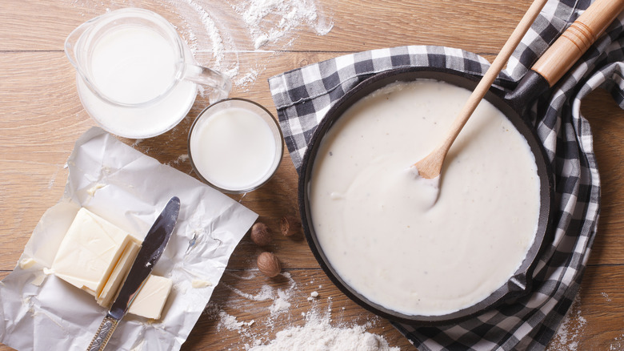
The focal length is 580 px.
In the real world, how wide is the glass pitcher at (x=137, y=72) in centimeters?
=> 15.7 cm
Is the pitcher handle at (x=210, y=81) small enough across to fit a 5 cm opening? Yes or no?
=> yes
How wide is the butter block at (x=90, y=252), for grasping purposes in centimeters?
=> 7.2 cm
